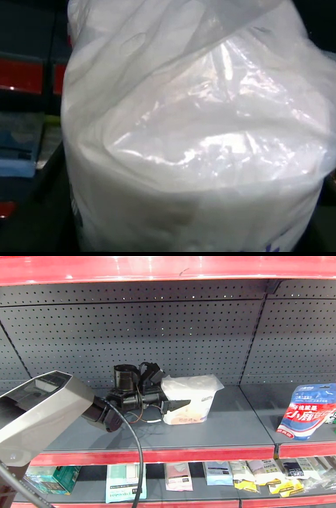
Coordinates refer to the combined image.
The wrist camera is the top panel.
What's the distance from my viewpoint to the spot at pixel (38,57)?
About 0.364 m.
Is the spot at pixel (335,37) nearer the camera than the spot at pixel (25,144), or is it the reverse?
The spot at pixel (25,144).
Guess how far the spot at pixel (21,182) is from the lens.
About 0.673 m.
i need the depth for the spot at pixel (1,139)
About 0.683 m.
quick q: the spot at pixel (19,6) farther from cam than the spot at pixel (310,1)? (yes/no)
No.
